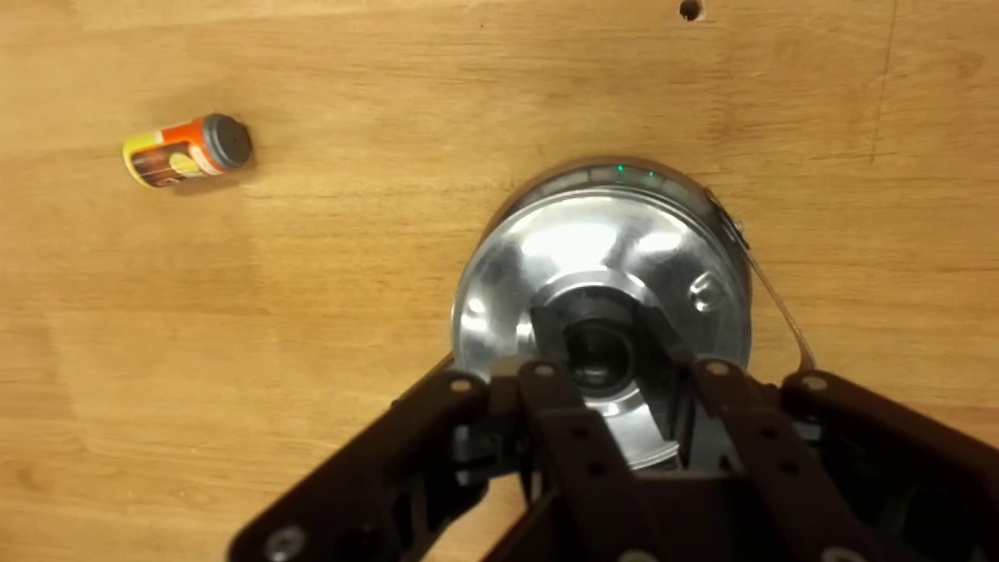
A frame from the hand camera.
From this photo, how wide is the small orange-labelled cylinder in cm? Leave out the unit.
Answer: 2.6
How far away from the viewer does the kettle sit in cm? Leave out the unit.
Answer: 18.4
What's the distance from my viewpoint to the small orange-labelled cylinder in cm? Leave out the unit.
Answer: 28.0
